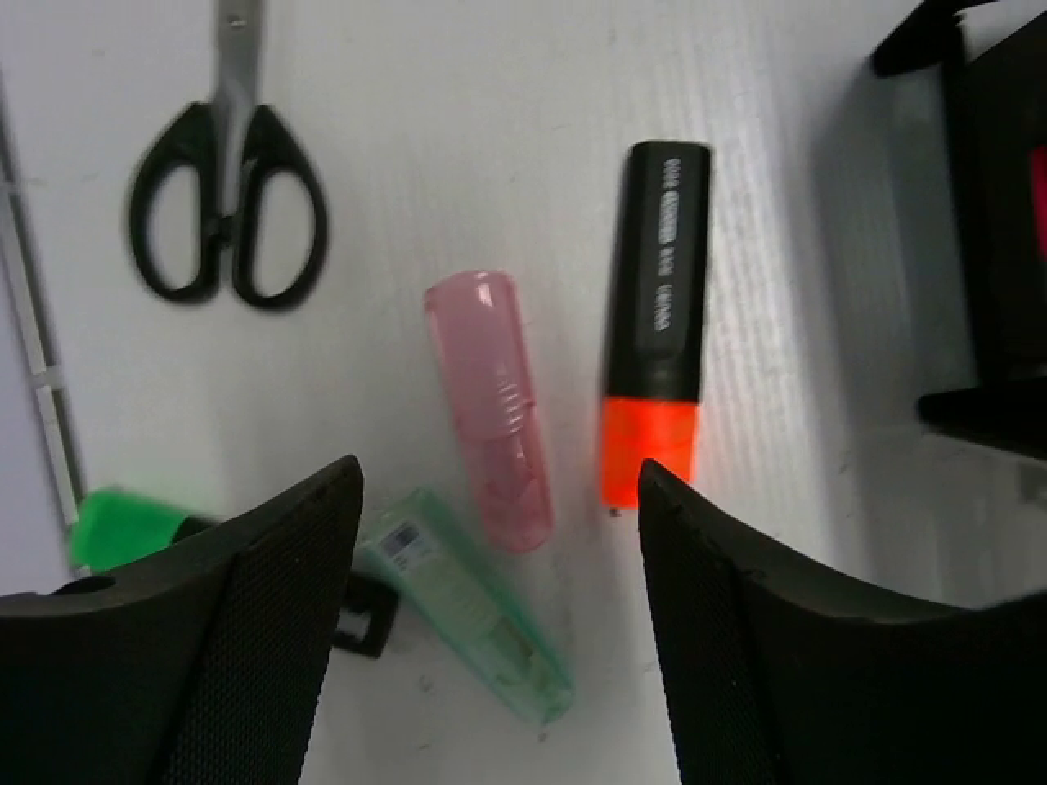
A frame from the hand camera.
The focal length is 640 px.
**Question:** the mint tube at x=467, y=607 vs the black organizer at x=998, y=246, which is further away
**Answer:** The mint tube is farther.

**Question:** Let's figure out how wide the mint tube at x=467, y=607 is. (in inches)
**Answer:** Something like 1.0 in.

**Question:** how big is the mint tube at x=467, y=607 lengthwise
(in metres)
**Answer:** I'd guess 0.088 m.

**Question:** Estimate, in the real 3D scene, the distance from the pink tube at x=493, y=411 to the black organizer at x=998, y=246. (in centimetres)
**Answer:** Around 13.9 cm, point to point.

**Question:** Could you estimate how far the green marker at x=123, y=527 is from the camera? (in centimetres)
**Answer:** Roughly 20.1 cm from the viewpoint.

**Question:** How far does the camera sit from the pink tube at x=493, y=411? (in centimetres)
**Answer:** Roughly 19.2 cm.

